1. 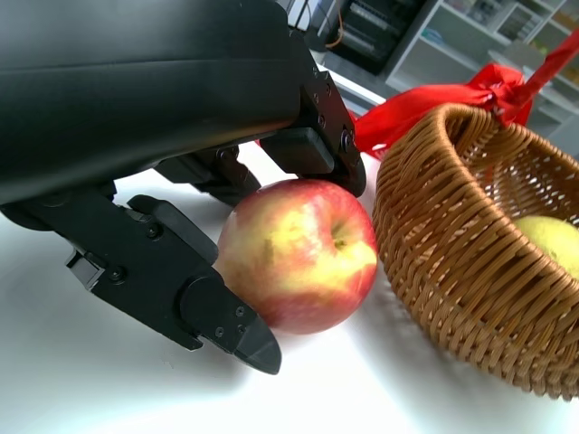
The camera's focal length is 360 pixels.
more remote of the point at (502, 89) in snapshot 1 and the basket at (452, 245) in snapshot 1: the point at (502, 89) in snapshot 1
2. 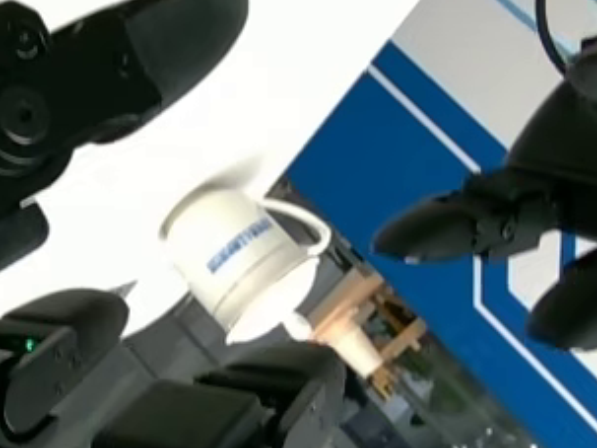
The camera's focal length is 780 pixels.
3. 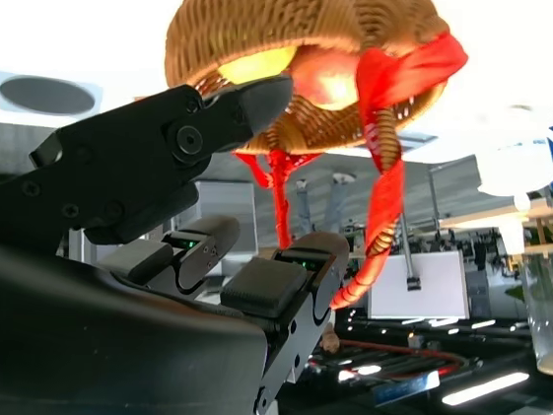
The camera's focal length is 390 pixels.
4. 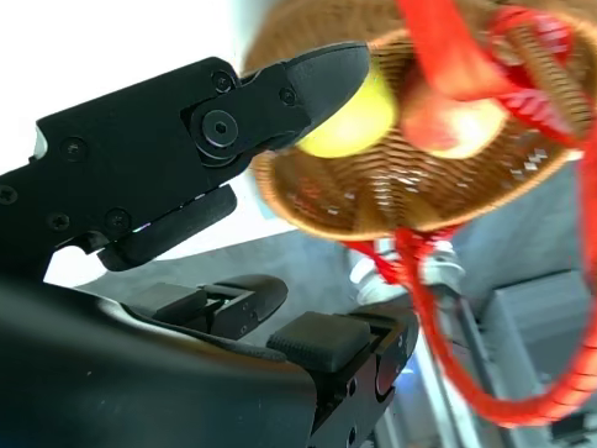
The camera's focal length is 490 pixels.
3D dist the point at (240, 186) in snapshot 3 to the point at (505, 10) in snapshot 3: 2965 mm
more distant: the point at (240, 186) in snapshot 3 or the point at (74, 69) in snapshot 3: the point at (240, 186) in snapshot 3
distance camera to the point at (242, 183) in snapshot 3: 3255 mm
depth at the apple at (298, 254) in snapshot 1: 122 mm
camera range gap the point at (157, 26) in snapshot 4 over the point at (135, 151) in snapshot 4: 175 mm
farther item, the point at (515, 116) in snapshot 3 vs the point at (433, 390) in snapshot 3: the point at (433, 390) in snapshot 3
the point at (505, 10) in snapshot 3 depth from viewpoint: 310 mm
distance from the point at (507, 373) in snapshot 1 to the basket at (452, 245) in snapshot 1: 64 mm
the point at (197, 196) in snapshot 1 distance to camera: 209 mm
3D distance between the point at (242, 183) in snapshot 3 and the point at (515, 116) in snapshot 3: 2819 mm
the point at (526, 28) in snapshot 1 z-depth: 3119 mm
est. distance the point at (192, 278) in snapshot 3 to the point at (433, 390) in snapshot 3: 4214 mm
